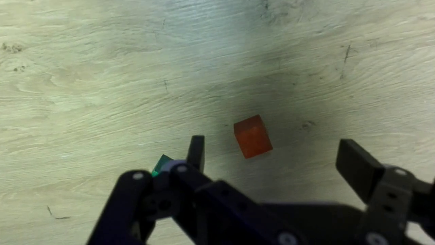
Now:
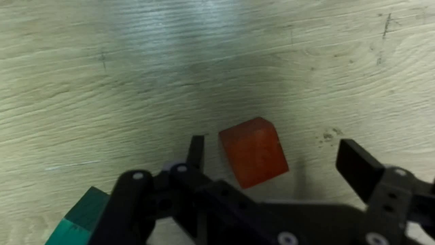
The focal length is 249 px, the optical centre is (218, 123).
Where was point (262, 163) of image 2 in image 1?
[256, 145]
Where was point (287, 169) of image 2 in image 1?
[271, 148]
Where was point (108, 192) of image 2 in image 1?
[172, 157]
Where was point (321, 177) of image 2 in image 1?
[300, 151]
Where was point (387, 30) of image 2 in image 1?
[347, 56]
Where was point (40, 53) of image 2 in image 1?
[132, 83]
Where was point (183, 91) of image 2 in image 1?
[211, 100]
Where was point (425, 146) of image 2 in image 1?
[376, 132]
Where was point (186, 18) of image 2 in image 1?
[211, 58]
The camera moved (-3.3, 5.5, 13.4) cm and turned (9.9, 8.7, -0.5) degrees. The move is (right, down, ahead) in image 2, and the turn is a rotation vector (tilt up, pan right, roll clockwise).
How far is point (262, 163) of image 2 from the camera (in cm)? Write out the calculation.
In image 1: (256, 145)
Lens distortion: small
Corrected for the turn = (256, 145) rotated by (-9.9, -8.7, 0.5) degrees = (218, 189)
Parallax in x = 218 − 262 = -44 px
Pixels from centre = 218 − 218 = 0 px
Depth = (focal length × move right − pixels from centre × move ahead) / parallax = (249 × (-3.3) − 0 × 13.4) / (-44) = (-821.7 − 0) / (-44) = -821.7 / (-44) = 18.7 cm
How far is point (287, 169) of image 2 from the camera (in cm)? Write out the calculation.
In image 1: (271, 148)
Lens distortion: small
Corrected for the turn = (271, 148) rotated by (-9.9, -8.7, 0.5) degrees = (233, 192)
Parallax in x = 233 − 287 = -54 px
Pixels from centre = 233 − 218 = 15 px
Depth = (focal length × move right − pixels from centre × move ahead) / parallax = (249 × (-3.3) − 15 × 13.4) / (-54) = (-821.7 − 201) / (-54) = -1022.7 / (-54) = 18.9 cm
